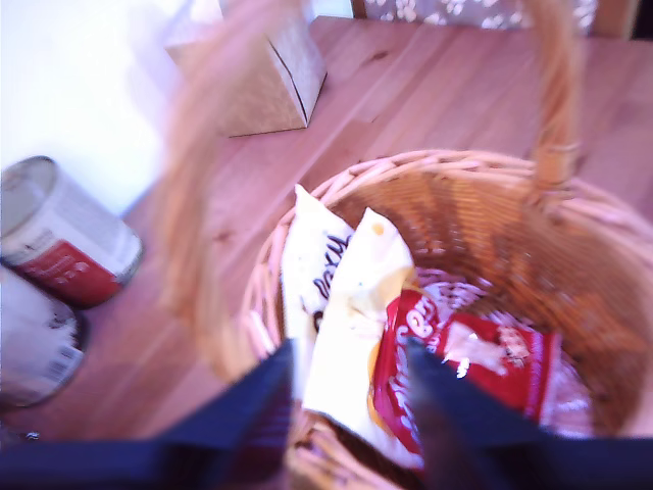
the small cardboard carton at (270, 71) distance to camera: 0.456 m
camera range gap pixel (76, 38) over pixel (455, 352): 0.190 m
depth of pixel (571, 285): 0.232 m
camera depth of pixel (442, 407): 0.094 m
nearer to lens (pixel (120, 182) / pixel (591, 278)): pixel (591, 278)
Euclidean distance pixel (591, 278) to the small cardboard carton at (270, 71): 0.356 m
